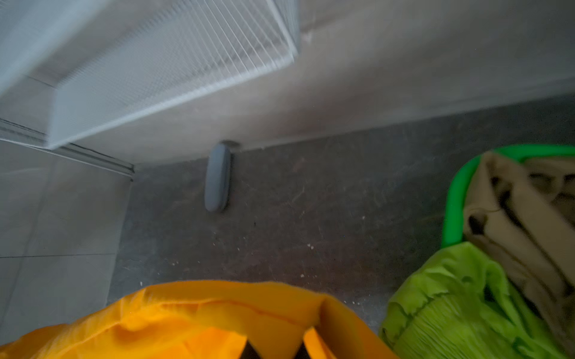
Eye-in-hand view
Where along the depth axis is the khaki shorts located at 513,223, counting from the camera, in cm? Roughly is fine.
Around 20 centimeters.

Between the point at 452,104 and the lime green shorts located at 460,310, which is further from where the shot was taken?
The point at 452,104.

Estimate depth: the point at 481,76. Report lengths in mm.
Around 297 millimeters.

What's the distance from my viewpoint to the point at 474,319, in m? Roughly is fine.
Around 0.18 meters.

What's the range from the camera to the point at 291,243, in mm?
Around 403 millimeters.

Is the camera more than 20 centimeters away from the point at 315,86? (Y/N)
Y.

